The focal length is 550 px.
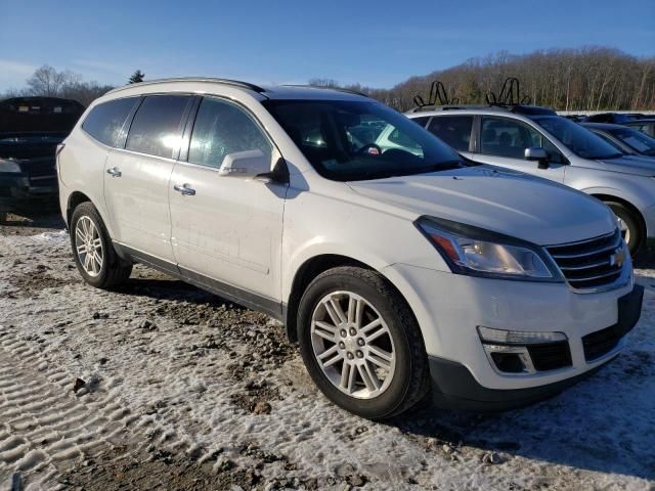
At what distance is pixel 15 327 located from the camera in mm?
4160

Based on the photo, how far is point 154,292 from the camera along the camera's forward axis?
509 centimetres

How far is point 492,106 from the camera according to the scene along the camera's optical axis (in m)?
7.24

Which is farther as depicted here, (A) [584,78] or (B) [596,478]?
(A) [584,78]

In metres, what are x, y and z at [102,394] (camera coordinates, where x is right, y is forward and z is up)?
(-1.29, 3.19, -0.86)

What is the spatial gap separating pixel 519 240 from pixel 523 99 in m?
9.22

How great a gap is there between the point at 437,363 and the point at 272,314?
1.21 m

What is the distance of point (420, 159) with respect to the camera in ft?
12.3

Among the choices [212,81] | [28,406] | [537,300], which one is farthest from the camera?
[212,81]

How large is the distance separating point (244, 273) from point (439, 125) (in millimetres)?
4743

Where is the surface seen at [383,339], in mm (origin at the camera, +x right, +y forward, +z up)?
(283, 2814, -475)

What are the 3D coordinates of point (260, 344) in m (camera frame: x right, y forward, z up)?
(-0.47, 3.93, -0.70)

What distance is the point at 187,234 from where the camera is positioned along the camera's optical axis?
3.84 meters

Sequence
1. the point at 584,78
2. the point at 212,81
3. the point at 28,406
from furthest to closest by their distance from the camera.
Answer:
the point at 584,78, the point at 212,81, the point at 28,406

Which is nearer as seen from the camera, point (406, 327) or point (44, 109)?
point (406, 327)

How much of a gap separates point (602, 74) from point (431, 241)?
84.7m

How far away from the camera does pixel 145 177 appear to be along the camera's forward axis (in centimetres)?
414

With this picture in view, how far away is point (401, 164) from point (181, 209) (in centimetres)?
153

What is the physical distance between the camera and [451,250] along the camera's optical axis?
100.0 inches

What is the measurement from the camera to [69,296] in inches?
194

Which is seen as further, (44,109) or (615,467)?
(44,109)

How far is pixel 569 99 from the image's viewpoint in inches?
2901

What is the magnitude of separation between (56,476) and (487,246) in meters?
2.19
